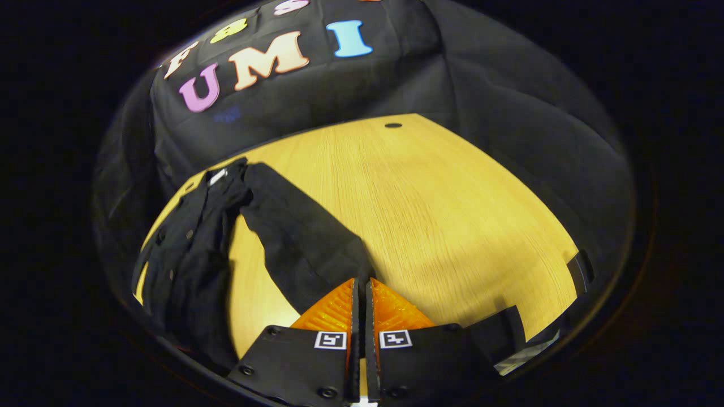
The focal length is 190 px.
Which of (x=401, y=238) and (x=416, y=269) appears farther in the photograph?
(x=401, y=238)

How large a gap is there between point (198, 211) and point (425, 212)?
482 mm

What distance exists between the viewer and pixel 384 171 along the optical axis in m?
0.304

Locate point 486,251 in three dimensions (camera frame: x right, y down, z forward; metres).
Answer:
(0.145, 0.039, 0.172)

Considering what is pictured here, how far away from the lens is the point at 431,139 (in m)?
0.371

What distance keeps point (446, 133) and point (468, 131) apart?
0.492 m

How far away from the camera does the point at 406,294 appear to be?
6.35 inches

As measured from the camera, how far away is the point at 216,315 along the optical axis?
148mm

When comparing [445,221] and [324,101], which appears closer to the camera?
[445,221]

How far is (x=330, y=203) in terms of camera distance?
10.74 inches

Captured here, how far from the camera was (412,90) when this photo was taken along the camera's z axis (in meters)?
0.631

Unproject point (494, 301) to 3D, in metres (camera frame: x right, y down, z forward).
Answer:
(0.135, 0.090, 0.130)

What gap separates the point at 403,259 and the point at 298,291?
0.376 feet

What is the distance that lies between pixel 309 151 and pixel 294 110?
0.461 meters

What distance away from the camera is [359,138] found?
437mm

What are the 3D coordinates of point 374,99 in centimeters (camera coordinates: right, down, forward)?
(7.2, -61.6, 66.9)

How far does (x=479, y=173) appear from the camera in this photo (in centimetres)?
26.2

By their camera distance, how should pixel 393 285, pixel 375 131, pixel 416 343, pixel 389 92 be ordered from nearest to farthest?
pixel 416 343 → pixel 393 285 → pixel 375 131 → pixel 389 92

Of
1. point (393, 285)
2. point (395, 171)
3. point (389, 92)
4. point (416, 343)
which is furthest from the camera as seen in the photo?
point (389, 92)

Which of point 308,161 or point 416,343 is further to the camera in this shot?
point 308,161

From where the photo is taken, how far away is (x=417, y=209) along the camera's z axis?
0.758 feet

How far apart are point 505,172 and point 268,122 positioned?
91.7 centimetres

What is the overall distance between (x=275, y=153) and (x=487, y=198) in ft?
1.810
